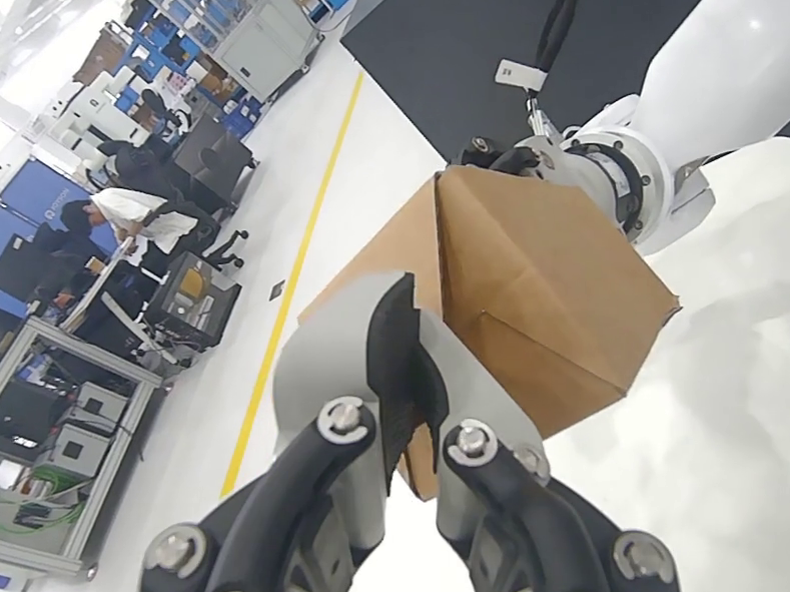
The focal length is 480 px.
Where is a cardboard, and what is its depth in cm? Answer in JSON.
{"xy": [520, 264], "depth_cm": 13.4}
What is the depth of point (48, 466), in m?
2.505
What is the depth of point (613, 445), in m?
0.422
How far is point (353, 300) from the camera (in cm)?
11.2
